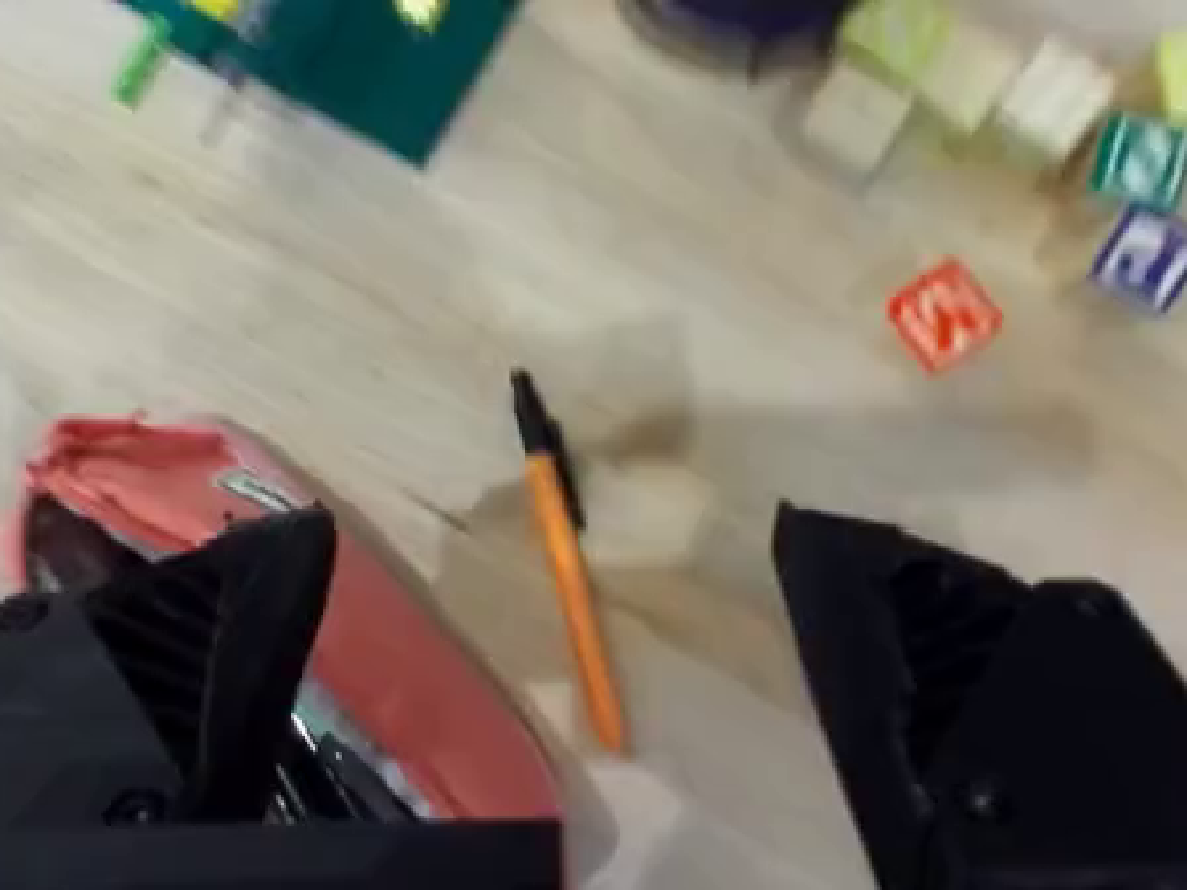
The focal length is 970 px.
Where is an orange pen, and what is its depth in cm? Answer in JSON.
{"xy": [568, 573], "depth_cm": 35.3}
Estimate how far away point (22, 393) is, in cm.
38.1
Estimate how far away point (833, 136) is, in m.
0.333
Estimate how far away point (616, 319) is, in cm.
36.4
